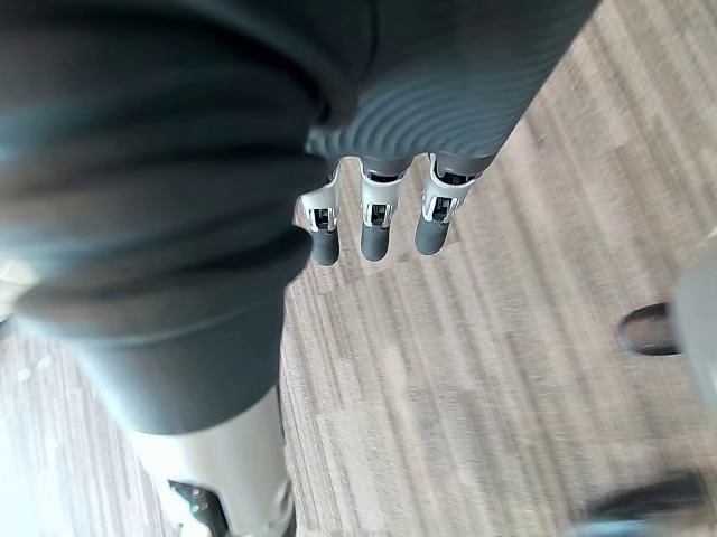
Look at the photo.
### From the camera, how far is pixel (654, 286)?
Close to 483 millimeters.

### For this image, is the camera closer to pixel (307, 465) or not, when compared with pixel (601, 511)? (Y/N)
N

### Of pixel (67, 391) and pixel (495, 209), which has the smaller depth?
The closer one is pixel (495, 209).

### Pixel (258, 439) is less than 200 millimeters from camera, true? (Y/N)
Y

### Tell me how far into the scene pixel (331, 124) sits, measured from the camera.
Close to 70 millimeters.

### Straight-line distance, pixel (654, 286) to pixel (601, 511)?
Estimated: 353 millimeters.

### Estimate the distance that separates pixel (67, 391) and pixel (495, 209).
Close to 1692 millimeters.

